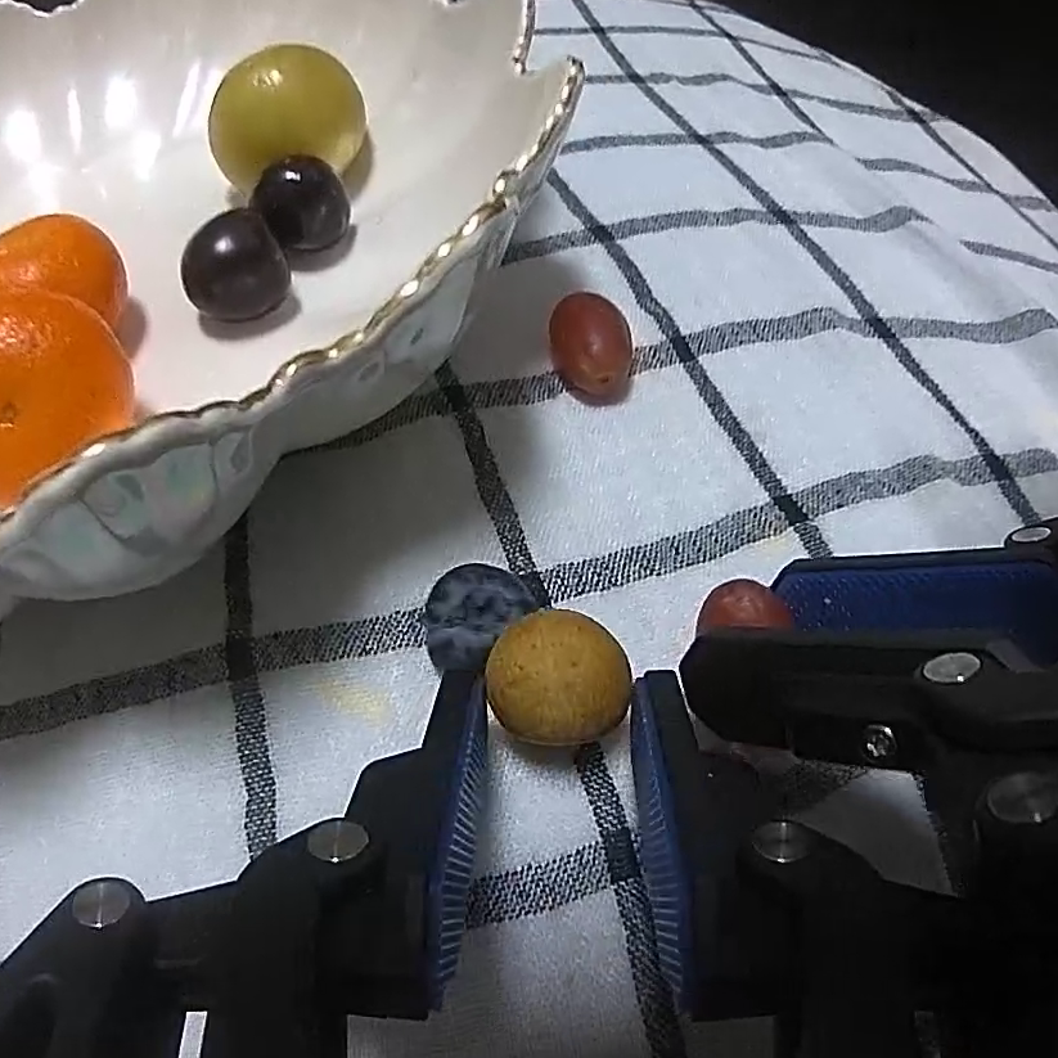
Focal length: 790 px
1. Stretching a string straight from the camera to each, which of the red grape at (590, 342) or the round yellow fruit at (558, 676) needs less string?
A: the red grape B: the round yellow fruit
B: the round yellow fruit
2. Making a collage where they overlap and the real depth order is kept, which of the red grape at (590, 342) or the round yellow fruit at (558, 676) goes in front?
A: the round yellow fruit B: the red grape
A: the round yellow fruit
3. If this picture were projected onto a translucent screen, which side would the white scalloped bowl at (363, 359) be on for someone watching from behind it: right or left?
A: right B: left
A: right
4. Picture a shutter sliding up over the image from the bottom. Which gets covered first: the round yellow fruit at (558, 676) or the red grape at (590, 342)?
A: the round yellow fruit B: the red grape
A: the round yellow fruit
